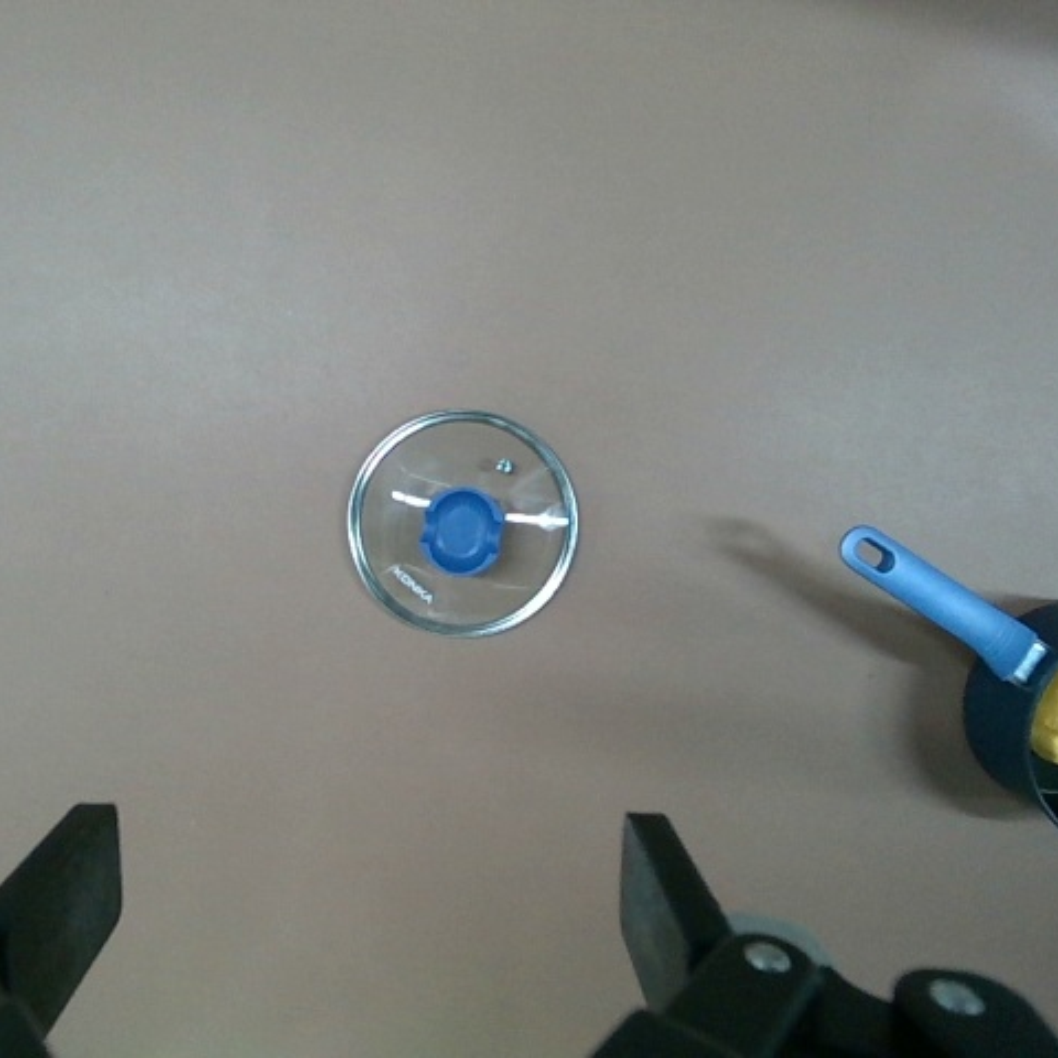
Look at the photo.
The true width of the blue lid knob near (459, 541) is 5.4 cm.
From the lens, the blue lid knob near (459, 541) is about 59.6 cm away.
